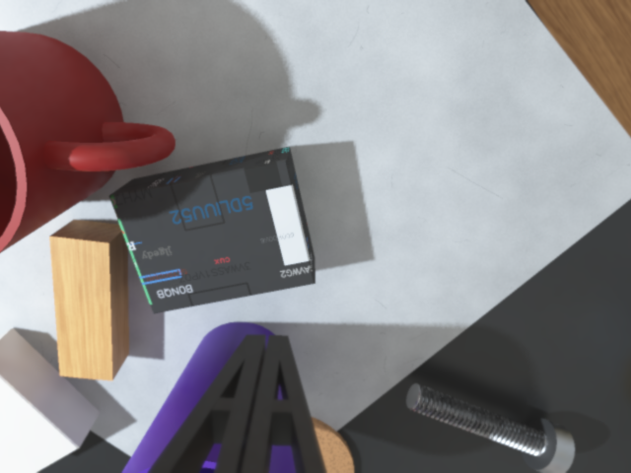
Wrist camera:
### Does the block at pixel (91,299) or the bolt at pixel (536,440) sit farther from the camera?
The bolt

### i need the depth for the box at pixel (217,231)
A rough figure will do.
22 centimetres

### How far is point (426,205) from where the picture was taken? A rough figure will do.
25 centimetres

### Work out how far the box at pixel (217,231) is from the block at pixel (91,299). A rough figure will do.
8 centimetres

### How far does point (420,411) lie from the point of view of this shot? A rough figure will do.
27 centimetres

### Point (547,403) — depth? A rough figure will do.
30 centimetres

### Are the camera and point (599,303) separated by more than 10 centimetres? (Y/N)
Y

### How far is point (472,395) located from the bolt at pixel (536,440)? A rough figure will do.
4 centimetres

